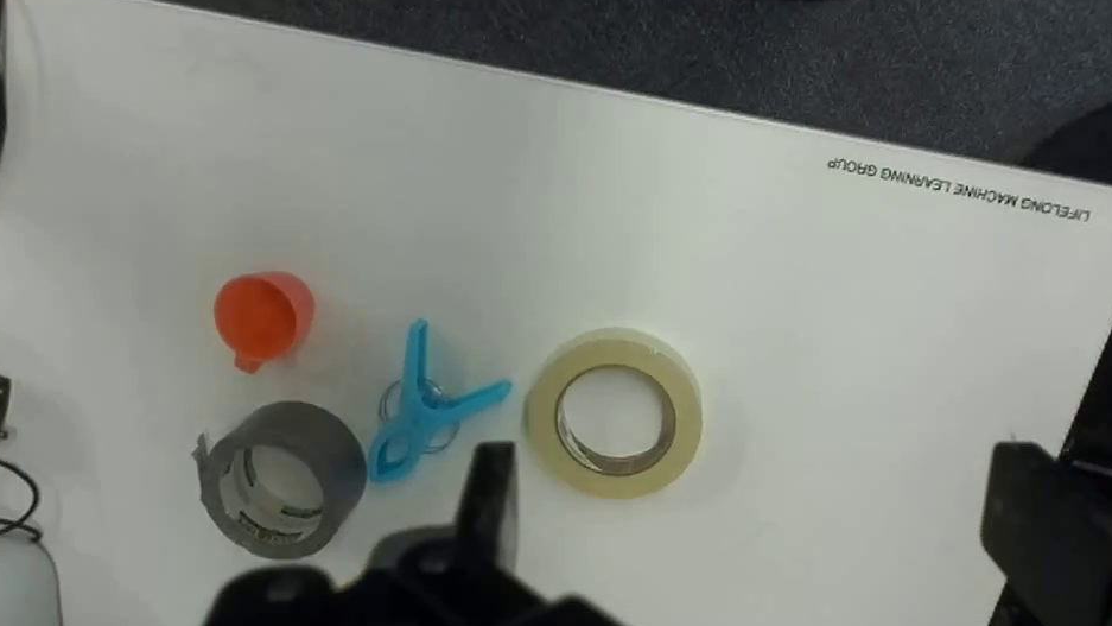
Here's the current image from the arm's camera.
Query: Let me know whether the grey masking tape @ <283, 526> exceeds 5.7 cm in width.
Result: Yes
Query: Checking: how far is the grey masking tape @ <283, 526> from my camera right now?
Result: 64 cm
